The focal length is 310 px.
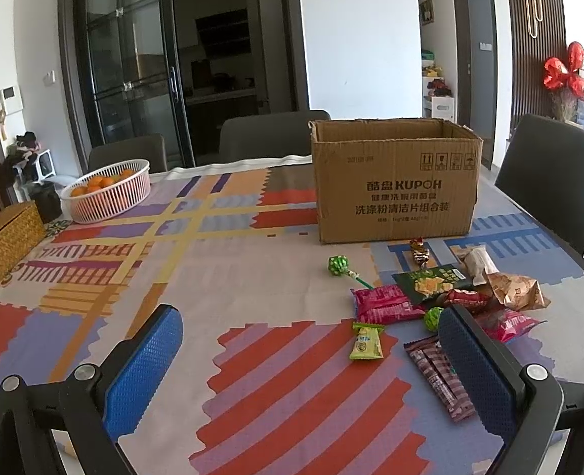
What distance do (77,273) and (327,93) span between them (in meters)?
1.39

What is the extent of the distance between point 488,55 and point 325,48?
2.53m

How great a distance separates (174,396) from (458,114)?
12.865 feet

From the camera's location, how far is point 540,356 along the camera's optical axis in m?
0.22

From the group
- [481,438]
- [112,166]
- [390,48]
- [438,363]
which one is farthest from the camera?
[390,48]

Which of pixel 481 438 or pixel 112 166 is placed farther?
pixel 112 166

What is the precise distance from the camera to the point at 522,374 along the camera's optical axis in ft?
0.20

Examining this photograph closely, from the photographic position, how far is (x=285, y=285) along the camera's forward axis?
383mm

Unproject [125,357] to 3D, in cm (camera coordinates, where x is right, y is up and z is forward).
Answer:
(-4.8, -3.5, 7.6)

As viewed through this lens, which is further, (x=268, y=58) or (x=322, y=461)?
(x=268, y=58)

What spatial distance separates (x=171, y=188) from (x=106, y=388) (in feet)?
2.50

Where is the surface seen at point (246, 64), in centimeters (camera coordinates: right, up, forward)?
(-55.7, 198.5, 317.9)

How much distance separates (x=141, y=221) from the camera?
1.961 ft

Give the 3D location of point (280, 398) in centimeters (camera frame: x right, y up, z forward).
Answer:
(-1.2, -14.1, 24.7)

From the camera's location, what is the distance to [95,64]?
4.936 feet

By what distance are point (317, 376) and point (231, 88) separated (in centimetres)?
369.5

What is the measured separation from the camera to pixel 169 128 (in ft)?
5.62

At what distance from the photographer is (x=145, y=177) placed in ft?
2.31

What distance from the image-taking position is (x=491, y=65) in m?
2.49

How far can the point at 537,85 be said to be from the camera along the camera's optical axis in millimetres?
1811

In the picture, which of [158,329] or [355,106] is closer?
[158,329]

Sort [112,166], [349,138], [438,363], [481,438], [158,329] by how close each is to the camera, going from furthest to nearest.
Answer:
[112,166] > [349,138] > [438,363] > [481,438] > [158,329]

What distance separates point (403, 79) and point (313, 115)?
0.78 meters
